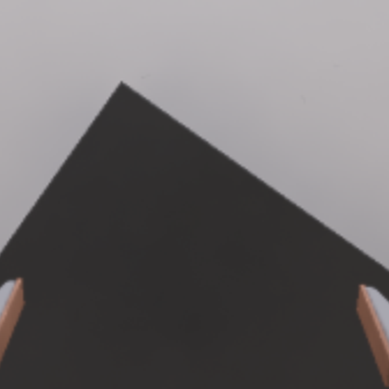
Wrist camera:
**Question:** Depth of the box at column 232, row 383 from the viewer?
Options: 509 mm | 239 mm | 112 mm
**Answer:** 239 mm

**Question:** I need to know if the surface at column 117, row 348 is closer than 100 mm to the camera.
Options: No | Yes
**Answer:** No

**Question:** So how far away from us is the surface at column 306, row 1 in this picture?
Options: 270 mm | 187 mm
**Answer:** 270 mm

